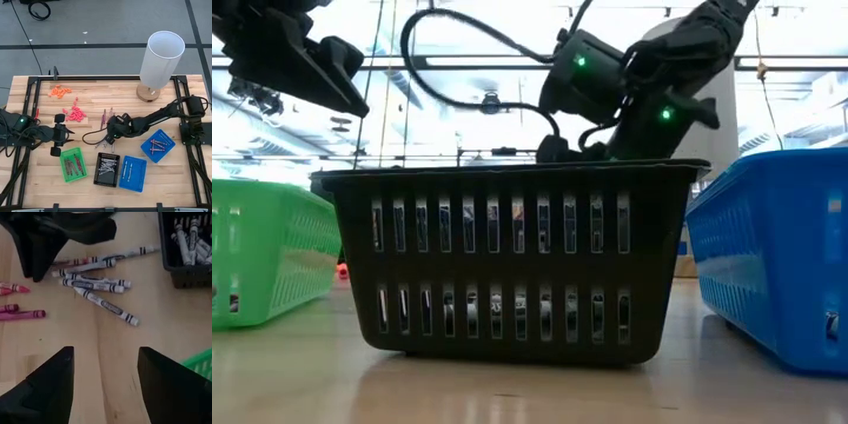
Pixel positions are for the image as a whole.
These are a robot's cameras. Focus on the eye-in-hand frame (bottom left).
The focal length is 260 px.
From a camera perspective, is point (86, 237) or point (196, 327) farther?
point (196, 327)

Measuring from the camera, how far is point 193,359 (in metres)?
0.201

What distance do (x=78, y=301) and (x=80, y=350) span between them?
0.062m

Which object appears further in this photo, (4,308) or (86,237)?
(4,308)

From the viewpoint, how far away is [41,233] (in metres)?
0.273

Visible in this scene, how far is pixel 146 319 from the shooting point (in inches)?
11.12

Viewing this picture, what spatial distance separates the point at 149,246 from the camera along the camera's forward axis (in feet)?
1.061

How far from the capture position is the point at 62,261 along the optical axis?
34.1 centimetres

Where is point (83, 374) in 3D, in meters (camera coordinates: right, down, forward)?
(-0.023, 0.058, 0.263)

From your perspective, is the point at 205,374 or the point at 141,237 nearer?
the point at 205,374

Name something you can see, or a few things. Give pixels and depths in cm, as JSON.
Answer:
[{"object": "loose crayons", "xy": [95, 285], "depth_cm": 30.7}]

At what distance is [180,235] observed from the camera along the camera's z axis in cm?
30.4

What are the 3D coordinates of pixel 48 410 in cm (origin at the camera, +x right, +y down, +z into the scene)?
(-1.3, 2.1, 5.8)

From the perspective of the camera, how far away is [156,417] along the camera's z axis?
3.49 inches

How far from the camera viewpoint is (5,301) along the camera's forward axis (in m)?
0.326

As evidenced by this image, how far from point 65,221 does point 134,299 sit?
114 mm

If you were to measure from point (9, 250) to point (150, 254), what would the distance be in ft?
0.670
